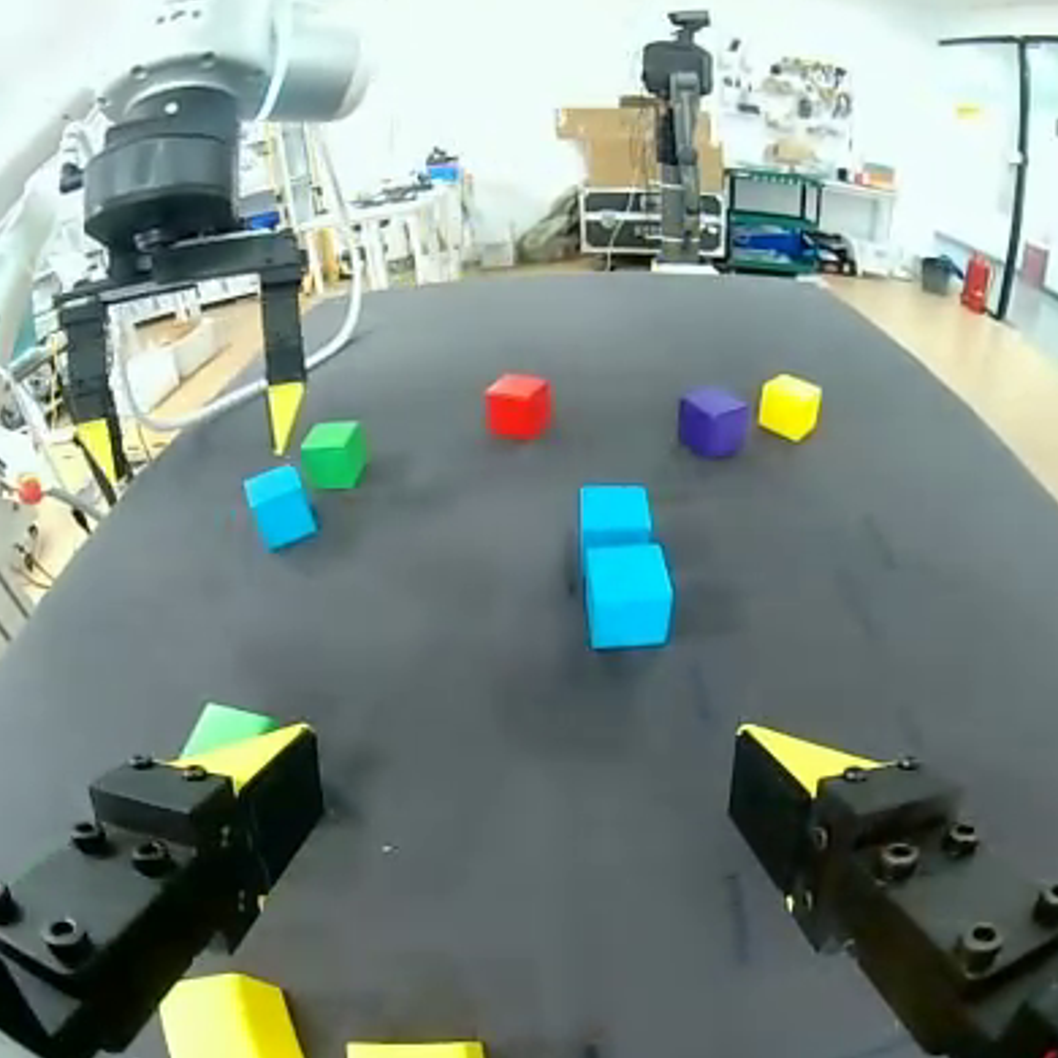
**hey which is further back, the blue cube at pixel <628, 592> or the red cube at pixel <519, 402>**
The red cube.

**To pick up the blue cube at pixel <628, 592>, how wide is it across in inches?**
~1.2 inches.

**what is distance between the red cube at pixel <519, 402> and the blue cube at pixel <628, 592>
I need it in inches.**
~6.9 inches.

